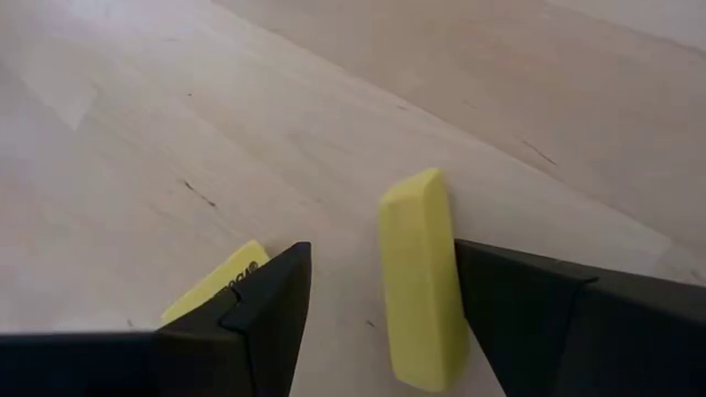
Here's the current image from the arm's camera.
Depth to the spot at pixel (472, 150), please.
Approximately 3.9in.
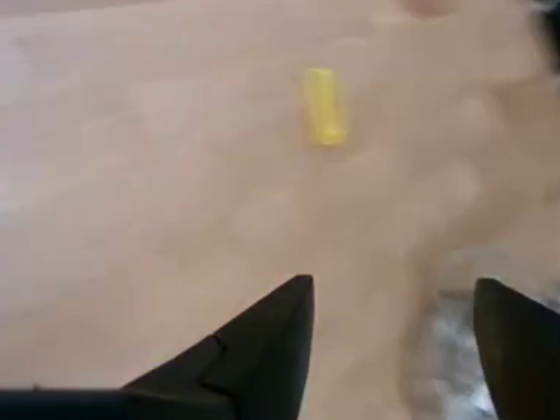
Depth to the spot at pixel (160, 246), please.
Approximately 11.6in.
